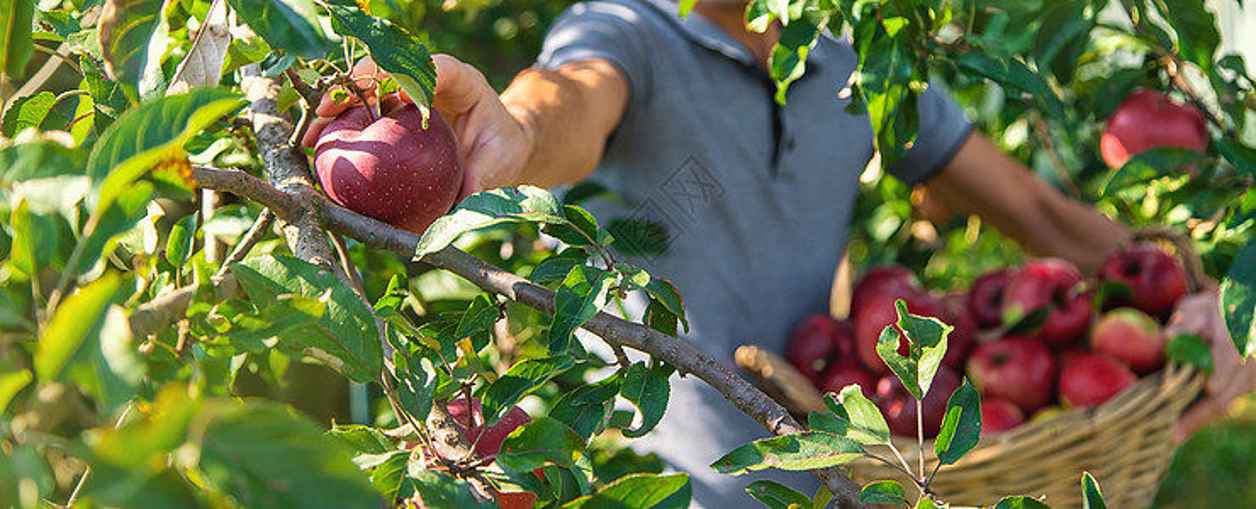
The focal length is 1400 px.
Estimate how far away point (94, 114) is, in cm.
73.8
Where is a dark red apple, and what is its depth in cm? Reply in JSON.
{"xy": [391, 165], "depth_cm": 73.9}
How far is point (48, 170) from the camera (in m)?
0.541
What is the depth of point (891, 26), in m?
0.895
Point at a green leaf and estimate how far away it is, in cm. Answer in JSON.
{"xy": [151, 139], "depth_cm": 52.9}
